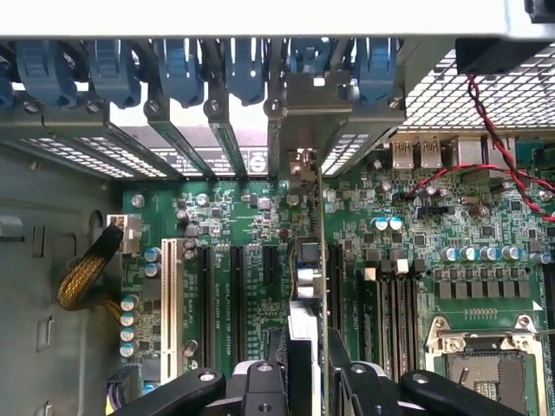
**How far back from the lens is the motherboard @ (x=234, y=217)? Tell me briefly.**
Roughly 22.3cm from the viewpoint.

**i need the depth for the surface at (x=274, y=107)
Tell me briefly.**
Its depth is about 11.6cm.

**camera to the surface at (x=527, y=393) longer than camera to the surface at (x=507, y=107)? (yes/no)**
yes

